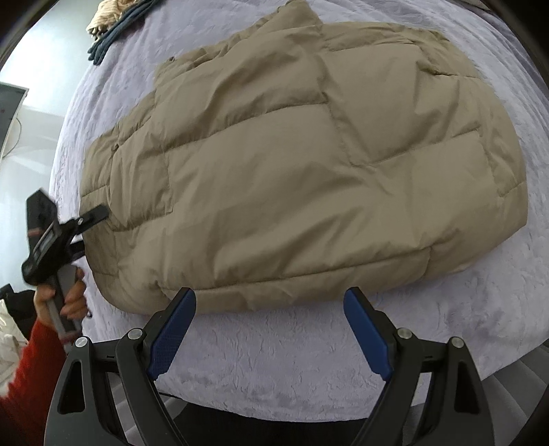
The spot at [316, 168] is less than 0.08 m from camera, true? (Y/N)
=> N
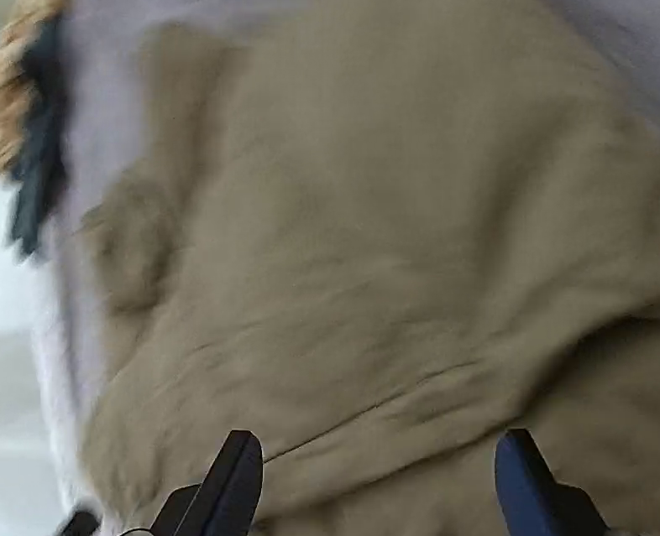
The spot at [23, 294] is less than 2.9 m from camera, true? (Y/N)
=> Y
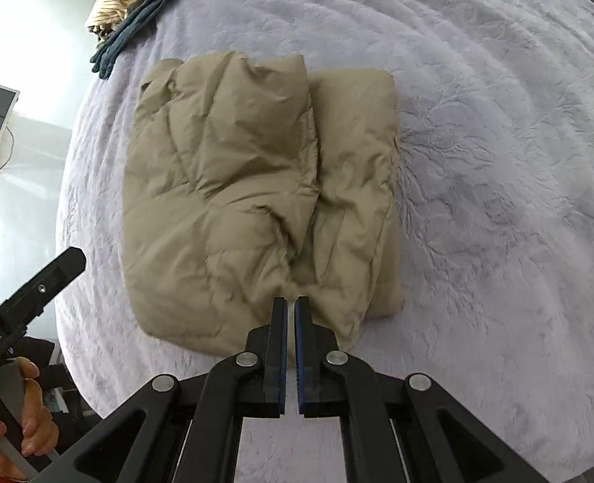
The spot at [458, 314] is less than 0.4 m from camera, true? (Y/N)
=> Y
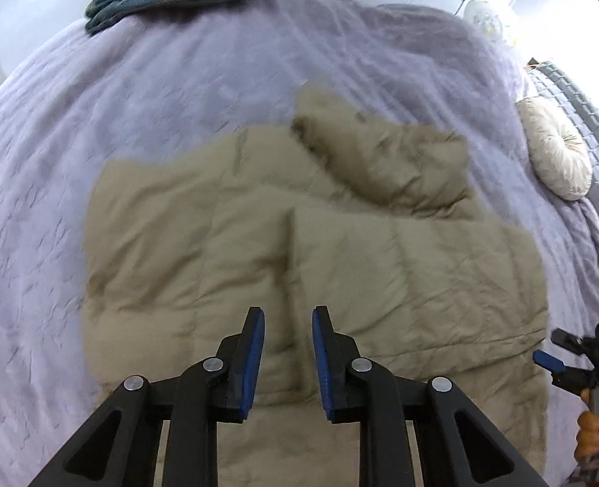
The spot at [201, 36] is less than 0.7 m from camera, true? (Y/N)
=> Y
